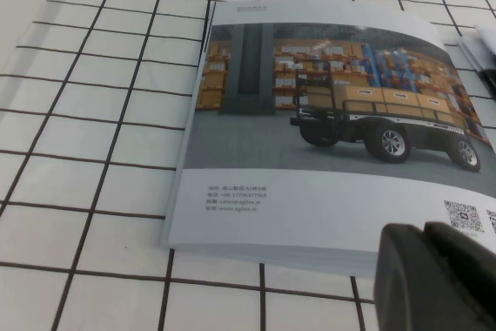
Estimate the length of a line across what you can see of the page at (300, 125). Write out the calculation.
Physical size ~ 19.4 cm
Endpoints: (190, 123), (483, 130)
Size in pixels = sqrt((483 - 190)**2 + (130 - 123)**2) = 293 px
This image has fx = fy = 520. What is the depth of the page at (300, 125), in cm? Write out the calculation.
Depth = focal length * physical size / size in pixels = 520 * 19.4 / 293 = 34.4 cm
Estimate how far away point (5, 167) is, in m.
0.318
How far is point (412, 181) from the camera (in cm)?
30.8
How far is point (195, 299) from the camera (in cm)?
25.9
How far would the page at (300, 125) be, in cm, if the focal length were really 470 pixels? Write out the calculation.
Depth = focal length * physical size / size in pixels = 470 * 19.4 / 293 = 31.1 cm
